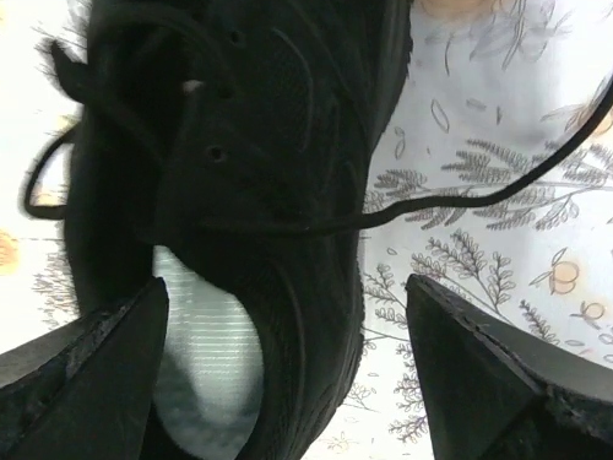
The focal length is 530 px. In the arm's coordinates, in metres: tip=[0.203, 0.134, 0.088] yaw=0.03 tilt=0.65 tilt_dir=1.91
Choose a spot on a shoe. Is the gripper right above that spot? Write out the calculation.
Shoe: at (238, 82)
Going straight down, the gripper lands at: (285, 288)
Gap right in the image ~ -0.008 m
Gap up in the image ~ 0.056 m
Image right, in the arm's axes = (cos(yaw), sin(yaw)) = (cos(0.03), sin(0.03)) = (1.000, 0.030)
Image up, in the arm's axes = (-sin(yaw), cos(yaw)) = (-0.030, 1.000)
Move = gap right * image right + gap up * image up = -0.008 * (1.000, 0.030) + 0.056 * (-0.030, 1.000) = (-0.010, 0.056) m
Goal = tip + move = (0.203, 0.134) + (-0.010, 0.056) = (0.193, 0.190) m
Distance to move = sqrt((-0.010)**2 + 0.056**2) = 0.057 m
Lined up (within 0.02 m)? 0.057 >= 0.02, so no
